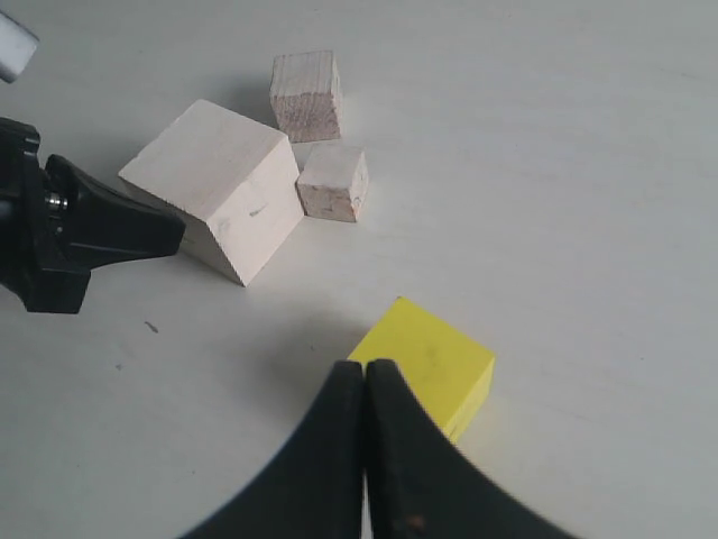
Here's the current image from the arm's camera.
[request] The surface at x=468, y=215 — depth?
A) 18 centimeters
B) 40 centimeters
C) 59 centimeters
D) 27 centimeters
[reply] B) 40 centimeters
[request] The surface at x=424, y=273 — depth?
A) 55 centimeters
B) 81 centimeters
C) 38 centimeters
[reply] C) 38 centimeters
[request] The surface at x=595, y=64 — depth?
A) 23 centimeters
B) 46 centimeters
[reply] B) 46 centimeters
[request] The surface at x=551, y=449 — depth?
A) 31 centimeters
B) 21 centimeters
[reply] A) 31 centimeters
